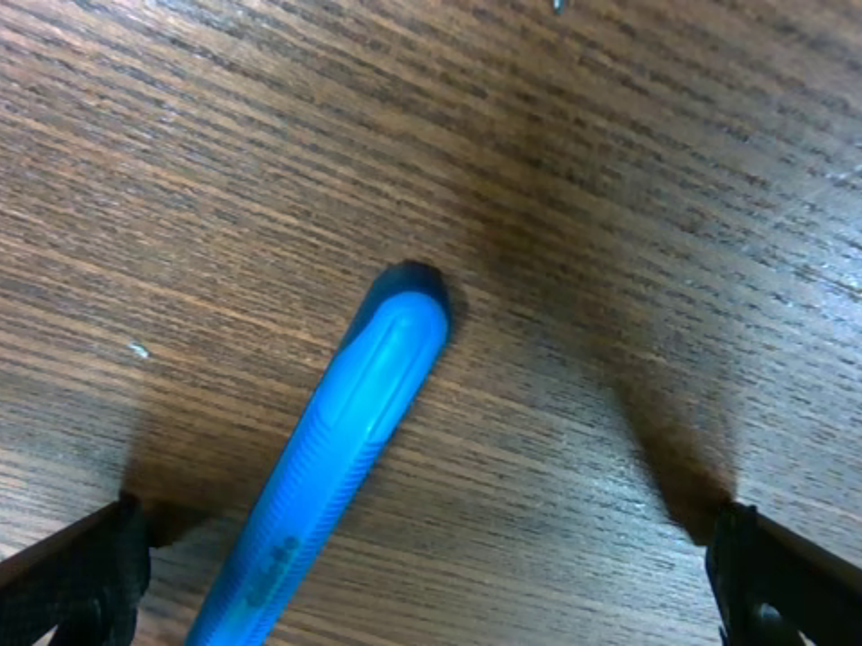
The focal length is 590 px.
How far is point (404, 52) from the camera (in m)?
0.061
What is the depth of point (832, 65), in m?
0.062
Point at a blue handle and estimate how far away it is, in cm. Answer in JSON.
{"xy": [381, 365], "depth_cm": 6.7}
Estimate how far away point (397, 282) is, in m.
0.069
